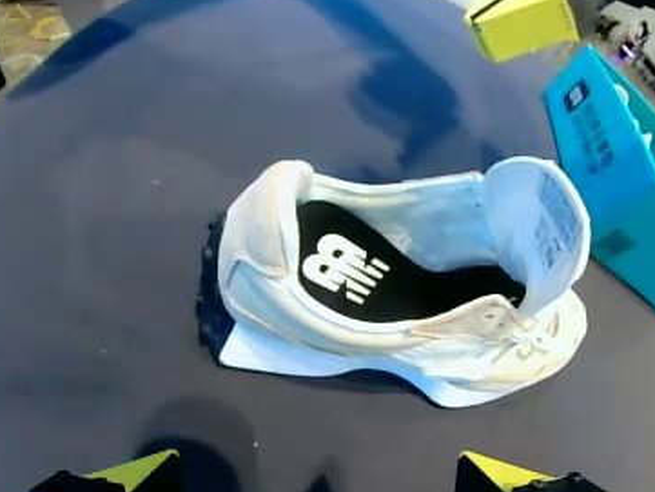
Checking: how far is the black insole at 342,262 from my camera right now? Approx. 8 in
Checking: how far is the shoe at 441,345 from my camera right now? Approx. 7 in
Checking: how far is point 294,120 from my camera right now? Approx. 13 in
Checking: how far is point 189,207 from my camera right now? Approx. 10 in
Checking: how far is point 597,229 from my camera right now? Approx. 14 in
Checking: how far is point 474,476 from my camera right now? Approx. 3 in
